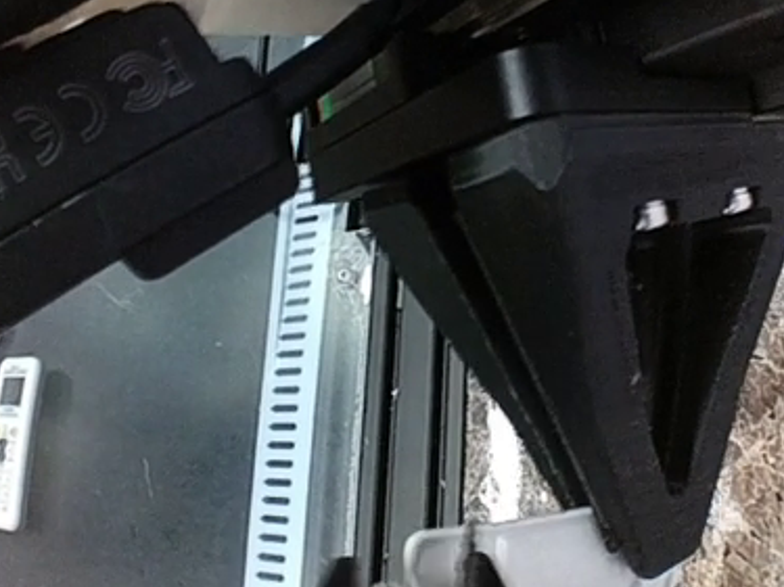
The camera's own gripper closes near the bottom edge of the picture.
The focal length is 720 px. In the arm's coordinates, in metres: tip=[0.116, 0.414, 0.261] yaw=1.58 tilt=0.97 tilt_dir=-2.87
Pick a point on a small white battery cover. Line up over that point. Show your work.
Small white battery cover: at (555, 571)
Spot straight below the gripper: (421, 583)
Gap right in the picture ≈ 0.017 m
Gap up in the picture ≈ 0.002 m
Picture right, in the arm's axes = (cos(yaw), sin(yaw)) = (cos(1.58), sin(1.58)) = (-0.009, 1.000)
Picture up, in the arm's axes = (-sin(yaw), cos(yaw)) = (-1.000, -0.009)
Move = gap right * picture right + gap up * picture up = 0.017 * (-0.009, 1.000) + 0.002 * (-1.000, -0.009) = (-0.002, 0.017) m
Target = tip + move = (0.116, 0.414) + (-0.002, 0.017) = (0.114, 0.431) m
Distance to move = sqrt((-0.002)^2 + 0.017^2) = 0.017 m
Lined up to begin with (within 0.02 m)? 0.017 < 0.02, so yes
